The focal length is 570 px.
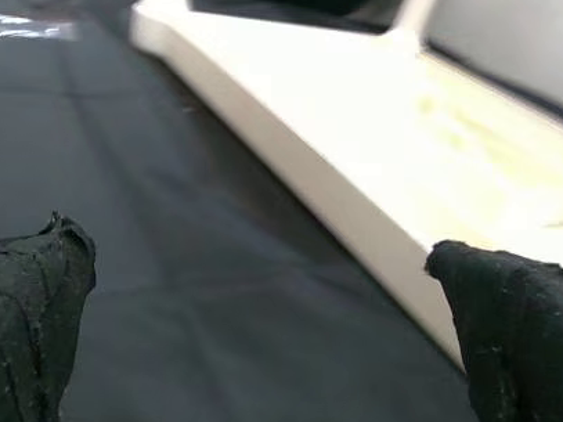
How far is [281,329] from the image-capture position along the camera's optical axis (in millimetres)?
266

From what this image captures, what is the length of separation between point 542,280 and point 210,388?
0.167 m

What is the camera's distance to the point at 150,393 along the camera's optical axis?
0.214 meters

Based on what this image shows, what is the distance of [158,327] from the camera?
243 millimetres

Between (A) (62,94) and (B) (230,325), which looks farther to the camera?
(A) (62,94)

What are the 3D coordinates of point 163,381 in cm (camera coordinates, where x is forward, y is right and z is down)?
(22.1, -4.7, 6.7)

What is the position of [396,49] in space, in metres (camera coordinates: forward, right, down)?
(0.695, 0.140, -0.200)

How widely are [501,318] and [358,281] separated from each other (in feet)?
0.751

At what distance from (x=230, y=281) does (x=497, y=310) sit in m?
0.203

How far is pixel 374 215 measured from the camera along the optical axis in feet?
1.067

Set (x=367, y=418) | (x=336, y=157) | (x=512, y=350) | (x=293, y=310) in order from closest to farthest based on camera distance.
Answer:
(x=512, y=350)
(x=367, y=418)
(x=293, y=310)
(x=336, y=157)

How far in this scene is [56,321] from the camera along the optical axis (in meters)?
0.081

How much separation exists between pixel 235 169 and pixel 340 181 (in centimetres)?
7.6

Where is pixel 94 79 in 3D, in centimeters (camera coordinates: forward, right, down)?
(43.4, -15.0, -10.6)

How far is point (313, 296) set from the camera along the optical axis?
0.292 meters

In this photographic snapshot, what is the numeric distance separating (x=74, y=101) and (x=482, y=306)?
0.364 meters

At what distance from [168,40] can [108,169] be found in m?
0.223

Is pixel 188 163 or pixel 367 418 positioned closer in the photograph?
pixel 367 418

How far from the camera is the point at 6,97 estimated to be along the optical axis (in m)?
0.368

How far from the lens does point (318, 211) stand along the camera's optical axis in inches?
14.16

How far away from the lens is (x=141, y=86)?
447 mm

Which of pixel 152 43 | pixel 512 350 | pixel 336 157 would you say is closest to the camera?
pixel 512 350

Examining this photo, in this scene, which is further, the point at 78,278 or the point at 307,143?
the point at 307,143
